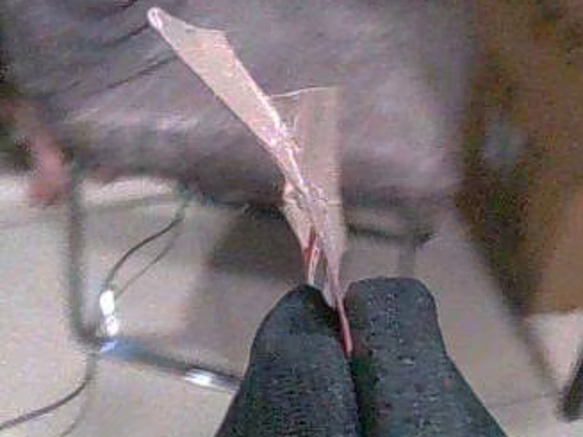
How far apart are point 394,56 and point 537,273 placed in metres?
0.386

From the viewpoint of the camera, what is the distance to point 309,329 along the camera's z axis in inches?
3.28

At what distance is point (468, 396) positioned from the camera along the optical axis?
0.239 feet

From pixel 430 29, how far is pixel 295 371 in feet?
2.832

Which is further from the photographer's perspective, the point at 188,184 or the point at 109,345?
the point at 109,345

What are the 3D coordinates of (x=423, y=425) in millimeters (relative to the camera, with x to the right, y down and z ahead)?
(12, 19, 65)

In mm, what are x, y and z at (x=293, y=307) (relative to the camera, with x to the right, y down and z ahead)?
(0, 11, 91)

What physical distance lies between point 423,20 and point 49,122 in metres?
0.455

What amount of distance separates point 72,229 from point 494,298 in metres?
0.628

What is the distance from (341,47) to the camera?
2.821 feet

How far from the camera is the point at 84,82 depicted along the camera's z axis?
30.46 inches

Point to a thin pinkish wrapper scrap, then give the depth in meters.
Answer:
(282, 157), 0.102 meters

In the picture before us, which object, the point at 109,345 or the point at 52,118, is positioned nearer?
the point at 52,118

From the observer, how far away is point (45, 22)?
721mm

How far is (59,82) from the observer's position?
29.52 inches

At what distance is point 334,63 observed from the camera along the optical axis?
0.833 metres

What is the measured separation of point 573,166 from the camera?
91.0 cm
